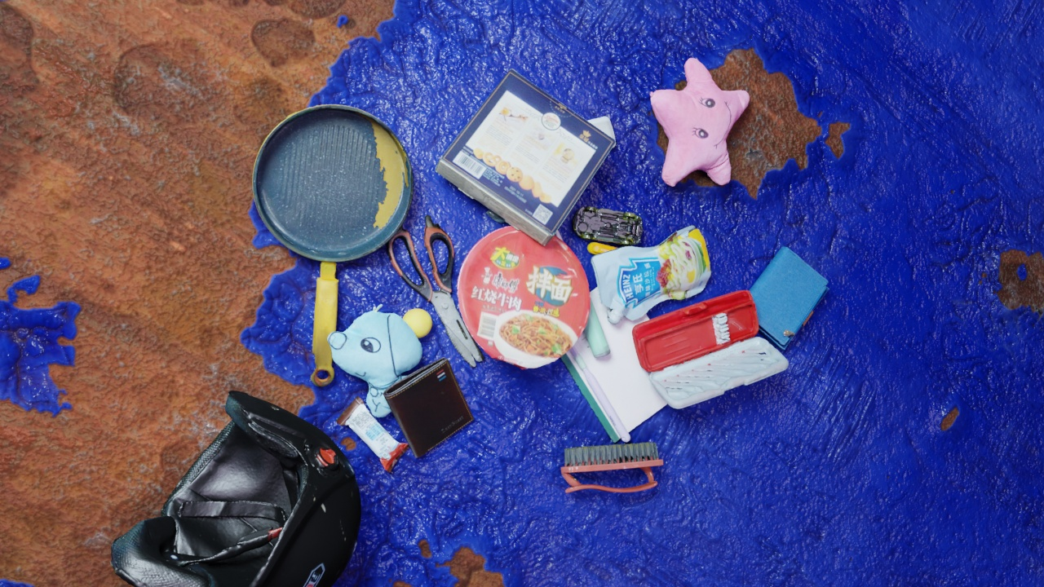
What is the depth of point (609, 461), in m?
1.046
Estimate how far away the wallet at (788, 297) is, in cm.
118.1
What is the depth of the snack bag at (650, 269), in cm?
110.1
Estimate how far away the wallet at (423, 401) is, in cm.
100.0
